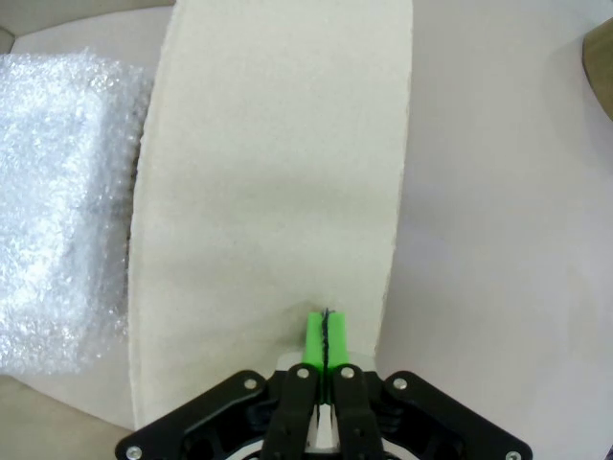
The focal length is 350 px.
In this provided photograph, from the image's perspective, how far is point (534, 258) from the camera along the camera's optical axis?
0.712 feet

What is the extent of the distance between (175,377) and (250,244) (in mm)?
67

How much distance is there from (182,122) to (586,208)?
294mm

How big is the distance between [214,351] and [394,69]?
0.462 ft

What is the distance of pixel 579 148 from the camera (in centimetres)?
21.0

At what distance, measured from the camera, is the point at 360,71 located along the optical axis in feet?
0.42

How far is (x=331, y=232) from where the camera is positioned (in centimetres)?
13.5

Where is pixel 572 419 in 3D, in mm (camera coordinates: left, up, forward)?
(-261, -178, 227)

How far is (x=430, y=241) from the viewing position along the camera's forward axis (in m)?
0.22

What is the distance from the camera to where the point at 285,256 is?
13.4 cm

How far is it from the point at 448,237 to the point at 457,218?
0.046 feet

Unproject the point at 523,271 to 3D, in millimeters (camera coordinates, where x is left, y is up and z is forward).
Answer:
(-161, -25, 218)

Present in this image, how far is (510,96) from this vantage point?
20.9 centimetres

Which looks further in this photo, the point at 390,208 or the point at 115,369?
the point at 115,369

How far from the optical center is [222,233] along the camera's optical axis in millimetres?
130

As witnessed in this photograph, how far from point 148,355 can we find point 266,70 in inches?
5.02

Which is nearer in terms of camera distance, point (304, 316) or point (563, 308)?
point (304, 316)

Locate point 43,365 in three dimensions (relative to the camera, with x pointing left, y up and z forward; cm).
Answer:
(23.8, -11.5, 22.8)

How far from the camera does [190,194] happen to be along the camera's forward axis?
0.416 feet

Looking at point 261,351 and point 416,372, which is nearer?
point 261,351

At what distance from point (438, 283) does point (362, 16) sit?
0.17m
